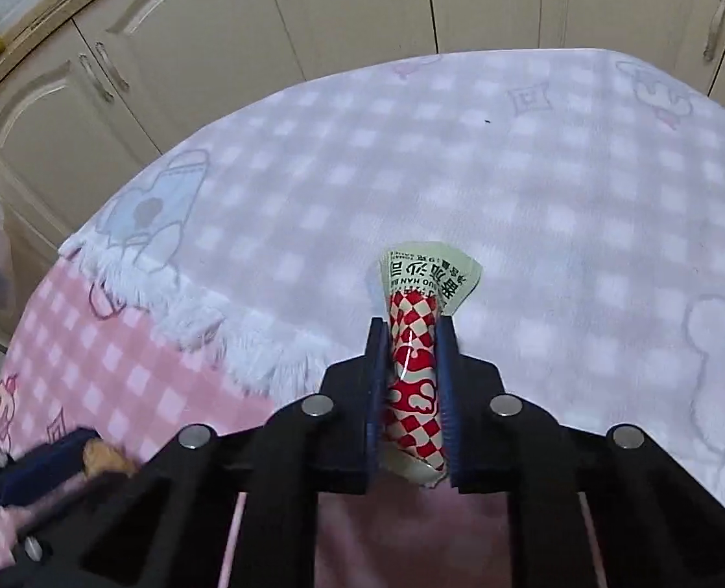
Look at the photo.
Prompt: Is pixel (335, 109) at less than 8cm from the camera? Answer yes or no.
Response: no

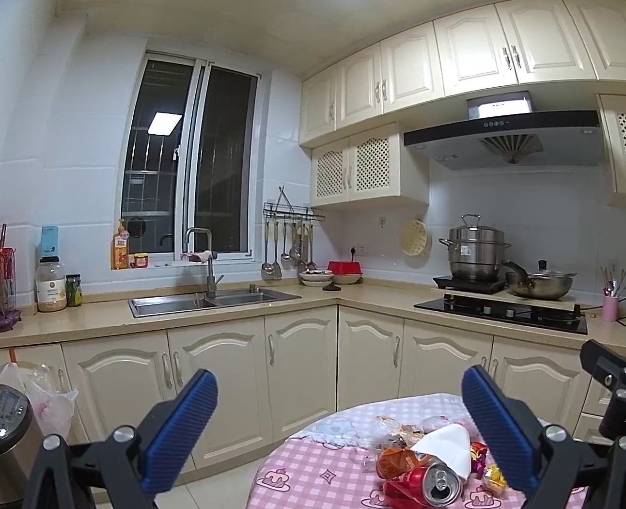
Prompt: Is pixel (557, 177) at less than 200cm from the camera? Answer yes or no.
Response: yes

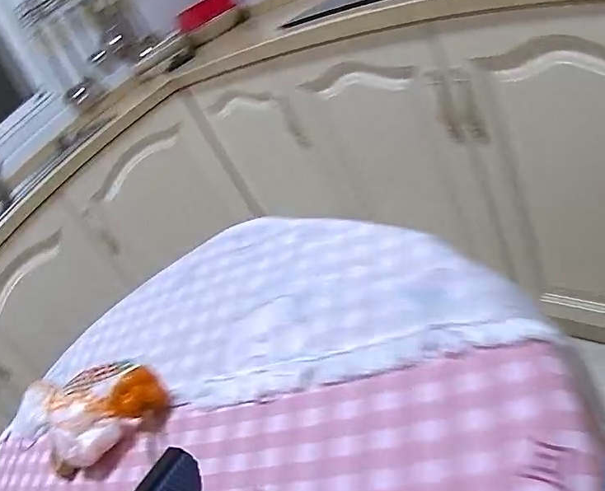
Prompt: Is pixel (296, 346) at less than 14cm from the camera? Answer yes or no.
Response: no

